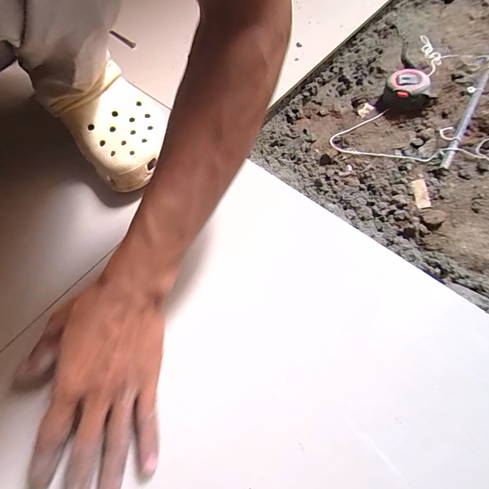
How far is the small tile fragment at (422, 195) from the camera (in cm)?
42.5
